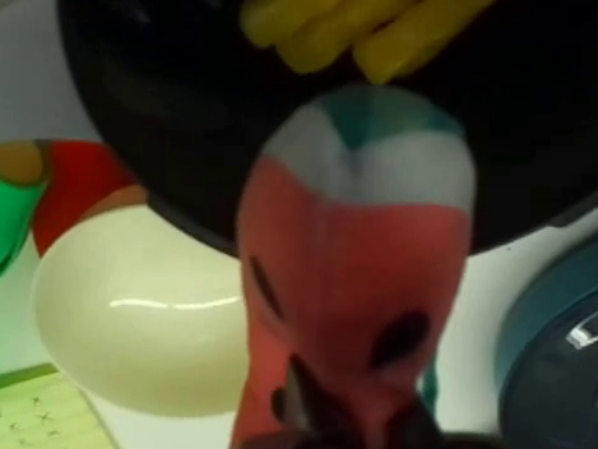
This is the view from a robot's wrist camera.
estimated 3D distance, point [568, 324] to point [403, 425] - 15.2 centimetres
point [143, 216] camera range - 25.1 centimetres
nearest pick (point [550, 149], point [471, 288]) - point [550, 149]
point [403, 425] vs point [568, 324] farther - point [568, 324]
